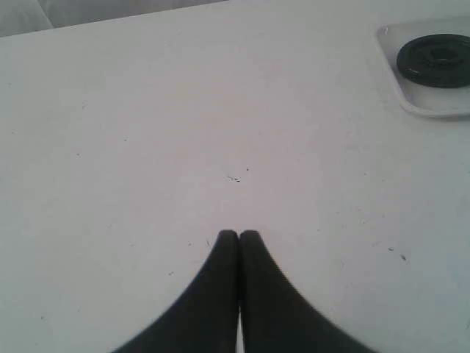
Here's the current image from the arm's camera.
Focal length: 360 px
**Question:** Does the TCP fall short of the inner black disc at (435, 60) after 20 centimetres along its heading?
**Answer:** yes

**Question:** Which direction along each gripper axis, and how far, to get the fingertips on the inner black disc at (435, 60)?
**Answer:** Move the gripper 8.5 inches to the right, 1.3 inches up and 12.1 inches forward.

